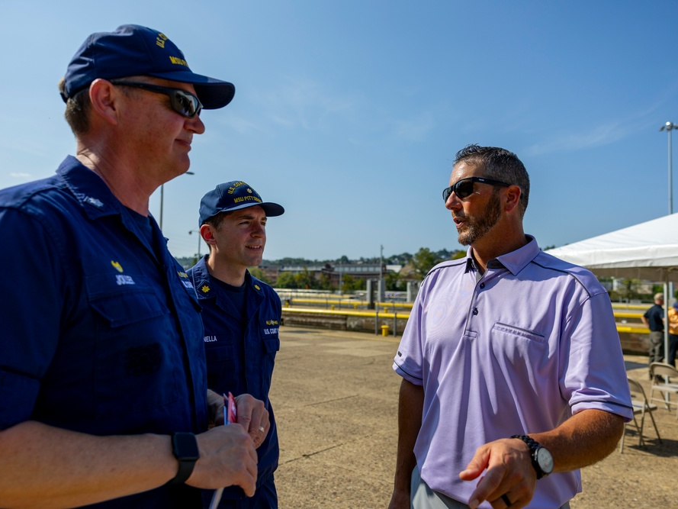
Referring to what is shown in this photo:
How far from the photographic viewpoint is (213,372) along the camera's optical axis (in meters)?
2.66

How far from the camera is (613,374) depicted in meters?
1.88

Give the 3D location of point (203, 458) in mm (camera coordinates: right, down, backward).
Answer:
(-342, 514, -1267)

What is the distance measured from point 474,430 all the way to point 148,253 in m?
1.51

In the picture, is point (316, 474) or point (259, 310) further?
point (316, 474)

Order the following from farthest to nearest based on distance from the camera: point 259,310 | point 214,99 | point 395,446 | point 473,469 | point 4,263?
1. point 395,446
2. point 259,310
3. point 214,99
4. point 473,469
5. point 4,263

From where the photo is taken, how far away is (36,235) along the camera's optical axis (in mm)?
1143

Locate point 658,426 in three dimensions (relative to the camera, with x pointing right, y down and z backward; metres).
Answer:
(4.76, 2.56, -7.32)

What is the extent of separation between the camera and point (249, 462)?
1.38 m

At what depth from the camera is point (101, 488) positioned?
1126mm

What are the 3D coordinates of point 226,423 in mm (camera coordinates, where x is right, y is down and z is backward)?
(-342, 514, -1524)

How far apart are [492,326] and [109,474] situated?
1.61 meters

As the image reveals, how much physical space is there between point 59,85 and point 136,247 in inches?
23.1

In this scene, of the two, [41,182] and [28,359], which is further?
[41,182]

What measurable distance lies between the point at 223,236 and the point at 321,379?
7.48m

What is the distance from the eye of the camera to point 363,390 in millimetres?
9233

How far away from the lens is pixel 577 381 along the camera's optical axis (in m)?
1.89

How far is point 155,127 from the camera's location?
61.5 inches

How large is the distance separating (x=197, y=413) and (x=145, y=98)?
3.19 ft

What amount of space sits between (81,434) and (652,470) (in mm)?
6208

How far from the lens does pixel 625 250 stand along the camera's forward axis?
25.8 feet

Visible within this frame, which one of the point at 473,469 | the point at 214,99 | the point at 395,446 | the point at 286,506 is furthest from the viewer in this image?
the point at 395,446

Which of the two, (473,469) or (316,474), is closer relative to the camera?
(473,469)
